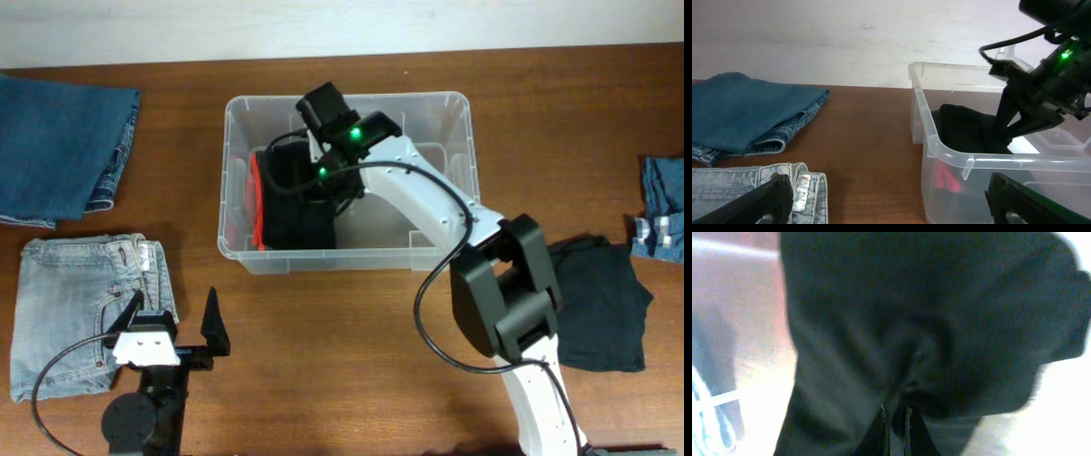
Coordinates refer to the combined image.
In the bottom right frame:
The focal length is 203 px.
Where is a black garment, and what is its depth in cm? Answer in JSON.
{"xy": [897, 344], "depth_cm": 15.7}
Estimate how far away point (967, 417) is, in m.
0.146
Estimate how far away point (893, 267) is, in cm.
14.6
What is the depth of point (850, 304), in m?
0.160
